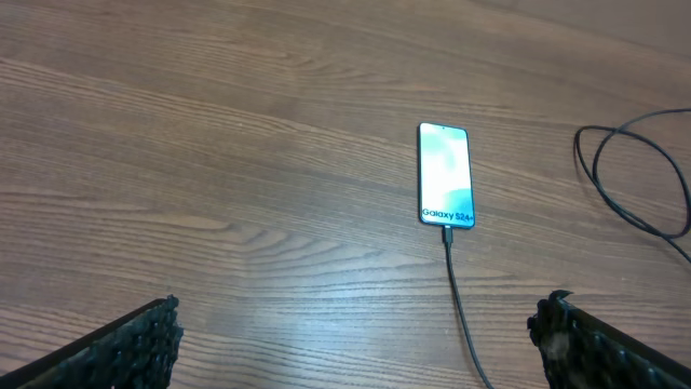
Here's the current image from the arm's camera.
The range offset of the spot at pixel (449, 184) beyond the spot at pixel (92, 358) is 41.5 centimetres.
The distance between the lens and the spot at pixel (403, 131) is 51.3 centimetres.
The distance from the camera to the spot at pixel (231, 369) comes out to 35.2 centimetres.
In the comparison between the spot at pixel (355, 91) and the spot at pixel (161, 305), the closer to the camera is the spot at pixel (161, 305).
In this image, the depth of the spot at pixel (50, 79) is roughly 44.8 centimetres.
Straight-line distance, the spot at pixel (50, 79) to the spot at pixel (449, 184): 54.2 centimetres.
